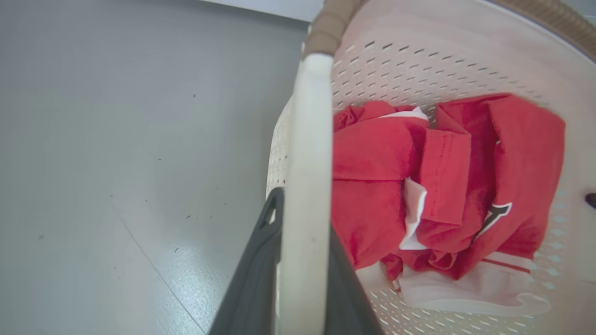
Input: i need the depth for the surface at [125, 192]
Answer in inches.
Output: ~8.2in
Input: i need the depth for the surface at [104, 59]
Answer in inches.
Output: ~8.5in
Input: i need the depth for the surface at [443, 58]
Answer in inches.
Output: ~6.1in
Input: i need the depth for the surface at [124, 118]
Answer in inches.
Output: ~8.5in
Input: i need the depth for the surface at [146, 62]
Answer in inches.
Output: ~8.9in
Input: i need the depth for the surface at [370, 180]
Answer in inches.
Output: ~6.1in
